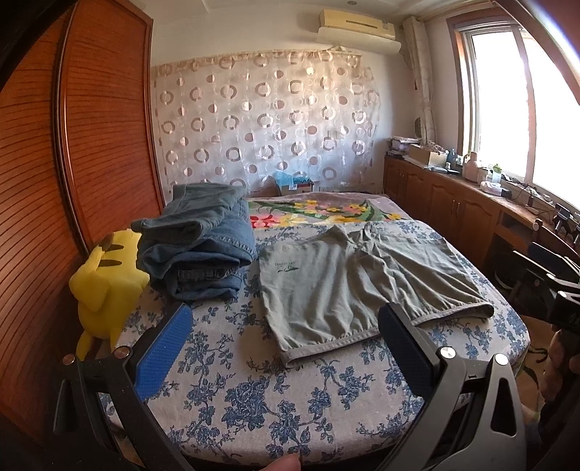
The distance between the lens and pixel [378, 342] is 0.24m.
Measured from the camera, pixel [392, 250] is 0.41m away.
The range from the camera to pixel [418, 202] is 1.63m.
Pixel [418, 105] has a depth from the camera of 1.69m.
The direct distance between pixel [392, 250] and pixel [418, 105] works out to 2.27m.
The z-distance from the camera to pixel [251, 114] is 1.78m.
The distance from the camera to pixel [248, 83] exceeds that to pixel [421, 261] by 1.25m.
